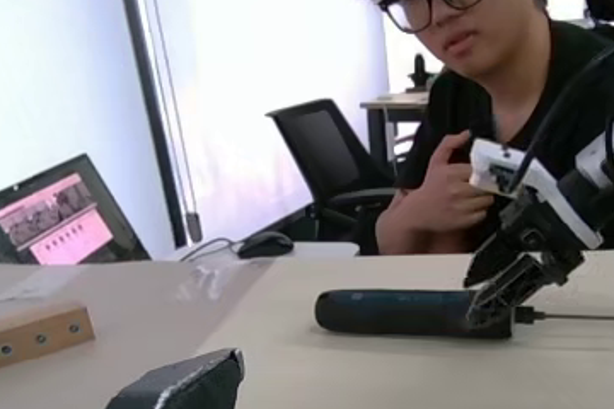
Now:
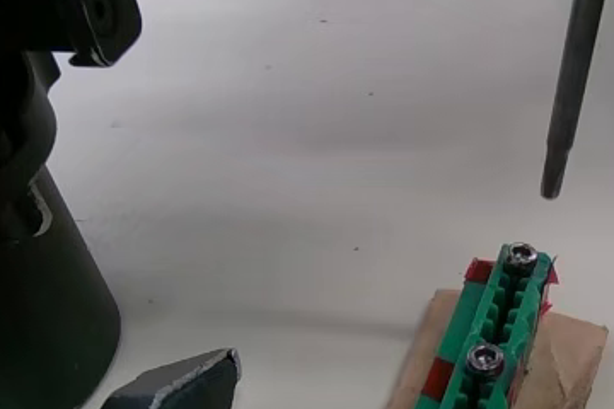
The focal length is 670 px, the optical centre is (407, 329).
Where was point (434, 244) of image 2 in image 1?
out of view
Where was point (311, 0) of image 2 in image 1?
out of view
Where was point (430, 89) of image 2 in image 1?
out of view
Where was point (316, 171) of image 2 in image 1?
out of view
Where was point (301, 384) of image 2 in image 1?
out of view
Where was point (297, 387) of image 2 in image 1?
out of view
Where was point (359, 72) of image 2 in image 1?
out of view
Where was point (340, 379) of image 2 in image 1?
out of view
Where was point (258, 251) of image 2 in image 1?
out of view
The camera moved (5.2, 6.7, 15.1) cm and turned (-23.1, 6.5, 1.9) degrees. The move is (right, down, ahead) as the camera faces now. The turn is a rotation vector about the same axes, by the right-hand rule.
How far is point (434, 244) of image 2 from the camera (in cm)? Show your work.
In image 1: out of view, so can't triangulate
Depth ≈ 12.5 cm
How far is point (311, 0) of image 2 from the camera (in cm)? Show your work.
In image 1: out of view, so can't triangulate
Depth ≈ 19.9 cm
